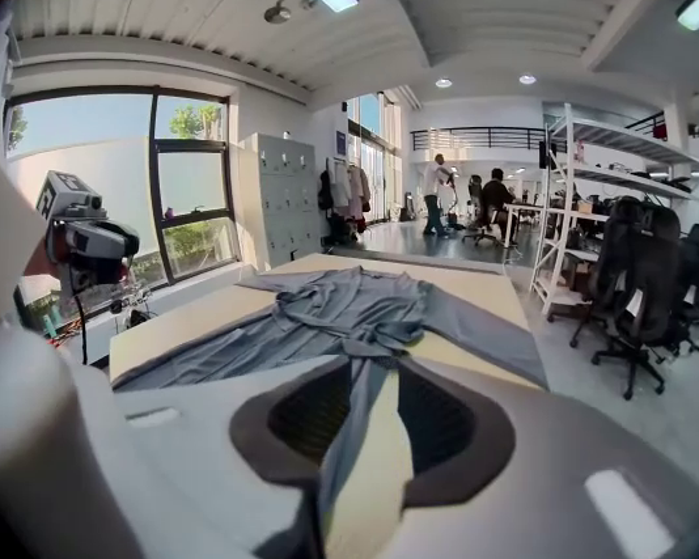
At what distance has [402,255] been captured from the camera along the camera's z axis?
2.73m

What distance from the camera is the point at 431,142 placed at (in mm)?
6134

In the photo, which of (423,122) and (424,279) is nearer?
(424,279)

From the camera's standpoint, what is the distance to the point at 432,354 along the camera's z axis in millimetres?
358

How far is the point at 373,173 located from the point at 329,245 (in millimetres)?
3227

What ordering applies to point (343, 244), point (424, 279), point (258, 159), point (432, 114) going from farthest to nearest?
1. point (432, 114)
2. point (343, 244)
3. point (258, 159)
4. point (424, 279)

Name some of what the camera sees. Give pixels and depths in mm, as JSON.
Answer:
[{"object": "robe", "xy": [346, 299], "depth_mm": 588}]

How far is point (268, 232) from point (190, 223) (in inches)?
38.88

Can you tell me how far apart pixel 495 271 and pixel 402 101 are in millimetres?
7331

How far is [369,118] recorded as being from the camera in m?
4.51

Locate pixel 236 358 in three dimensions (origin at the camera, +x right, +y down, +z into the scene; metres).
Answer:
(-0.234, 0.163, 0.374)

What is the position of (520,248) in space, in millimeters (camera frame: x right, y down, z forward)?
(2884, -486, 2595)

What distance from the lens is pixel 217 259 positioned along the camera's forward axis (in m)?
2.39

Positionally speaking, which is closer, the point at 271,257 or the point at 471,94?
the point at 271,257

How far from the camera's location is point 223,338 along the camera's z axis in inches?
17.18

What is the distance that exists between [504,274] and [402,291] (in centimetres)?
221.8

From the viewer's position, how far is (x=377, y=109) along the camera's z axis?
4768 mm

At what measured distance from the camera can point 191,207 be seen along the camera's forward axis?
6.302 ft
